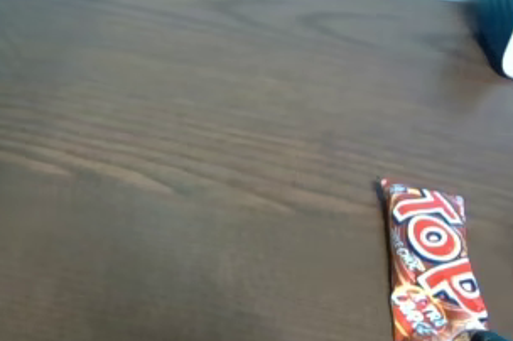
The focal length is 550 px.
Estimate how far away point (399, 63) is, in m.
0.462
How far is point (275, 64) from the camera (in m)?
0.440
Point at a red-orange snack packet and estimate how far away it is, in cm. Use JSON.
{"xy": [436, 303], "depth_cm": 26.9}
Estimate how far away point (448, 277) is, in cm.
27.9
